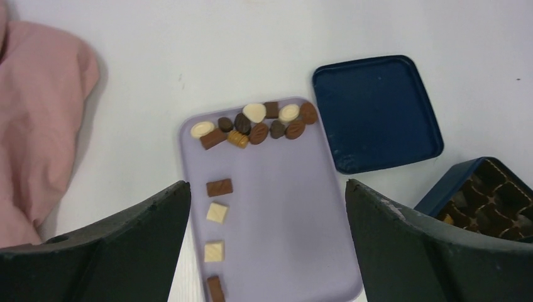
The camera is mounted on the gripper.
(1) Compared to the lilac tray located at (x=289, y=263), is the blue lid more to the left or to the right in this photo?
a) right b) left
Solution: a
(2) As the image shows it, is the blue lid left or right of the cream square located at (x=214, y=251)?
a) left b) right
Solution: b
(3) Direction in the image for moving the lilac tray located at (x=289, y=263) to the blue lid? Choose up or down.
a) up b) down
Solution: a
(4) The brown bar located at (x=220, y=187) doesn't move. Which way, right or left, does the blue lid need to travel in the image to reach it?
a) right b) left
Solution: b
